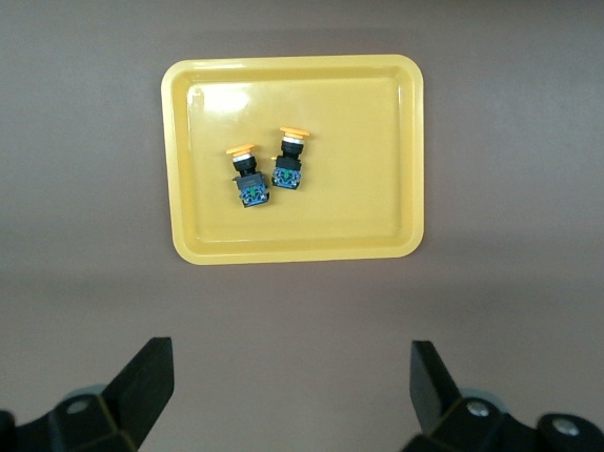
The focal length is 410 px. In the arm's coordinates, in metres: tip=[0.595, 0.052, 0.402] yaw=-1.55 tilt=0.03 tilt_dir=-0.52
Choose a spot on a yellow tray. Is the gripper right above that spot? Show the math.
Yellow tray: at (341, 211)
Where the gripper would land: (307, 217)
Offset right in the image ≈ 0.047 m
Offset up in the image ≈ 0.008 m
Image right, in the arm's axes = (cos(yaw), sin(yaw)) = (cos(-1.55), sin(-1.55)) = (0.021, -1.000)
Image up, in the arm's axes = (-sin(yaw), cos(yaw)) = (1.000, 0.021)
Move = offset right * image right + offset up * image up = 0.047 * (0.021, -1.000) + 0.008 * (1.000, 0.021) = (0.009, -0.047) m
Target = tip + move = (0.595, 0.052) + (0.009, -0.047) = (0.604, 0.005) m
Distance to move = sqrt(0.009^2 + (-0.047)^2) = 0.048 m
Lined up (within 0.02 m)? 0.048 >= 0.02, so no
